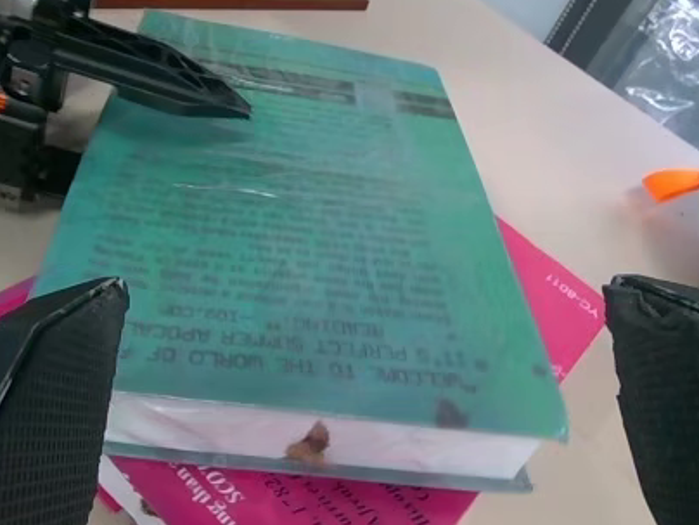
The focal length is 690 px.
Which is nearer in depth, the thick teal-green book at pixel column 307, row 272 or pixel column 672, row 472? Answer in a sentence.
Measured from the camera, the closer of the thick teal-green book at pixel column 307, row 272 and pixel column 672, row 472 is pixel column 672, row 472.

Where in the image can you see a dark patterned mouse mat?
I don't see the dark patterned mouse mat anywhere in the frame.

